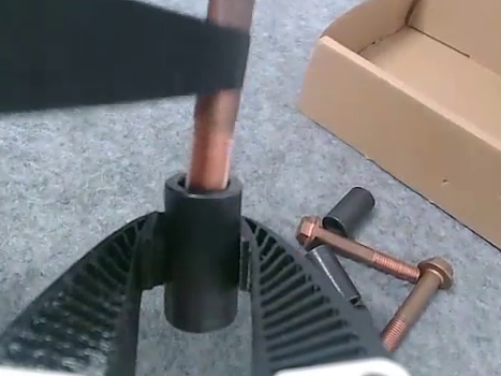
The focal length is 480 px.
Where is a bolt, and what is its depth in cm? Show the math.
Pixel: (309, 232)
Endpoints: (298, 225), (413, 283)
Size in the image = sqrt((413 - 298)**2 + (283 - 225)**2) = 129 px
Real size ~ 7.5 cm
Distance = focal length * real size / size in the image = 480 * 7.5 / 129 = 27.9 cm
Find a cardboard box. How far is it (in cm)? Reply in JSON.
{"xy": [436, 76], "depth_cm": 42.3}
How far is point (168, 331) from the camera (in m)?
0.251
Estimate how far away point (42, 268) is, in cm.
26.3
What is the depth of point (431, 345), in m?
0.266
